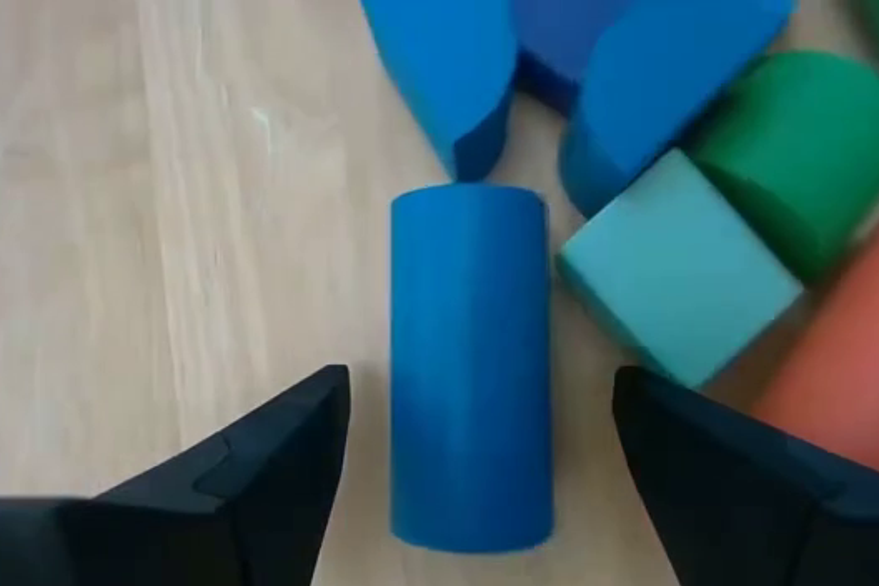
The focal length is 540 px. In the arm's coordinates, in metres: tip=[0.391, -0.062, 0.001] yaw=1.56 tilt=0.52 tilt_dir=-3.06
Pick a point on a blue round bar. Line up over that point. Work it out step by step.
Blue round bar: pixel (468, 383)
Spot straight below the gripper: (481, 398)
Error right in the image ≈ -0.003 m
Error up in the image ≈ 0.002 m
Image right, in the arm's axes = (cos(yaw), sin(yaw)) = (cos(1.56), sin(1.56)) = (0.011, 1.000)
Image up, in the arm's axes = (-sin(yaw), cos(yaw)) = (-1.000, 0.011)
Move = error right · image right + error up · image up = -0.003 · (0.011, 1.000) + 0.002 · (-1.000, 0.011) = (-0.002, -0.003) m
Target = tip + move = (0.391, -0.062) + (-0.002, -0.003) = (0.389, -0.065) m
Length of the move = √((-0.002)² + (-0.003)²) = 0.004 m
Already lined up (within 0.02 m)? 0.004 < 0.02, so yes
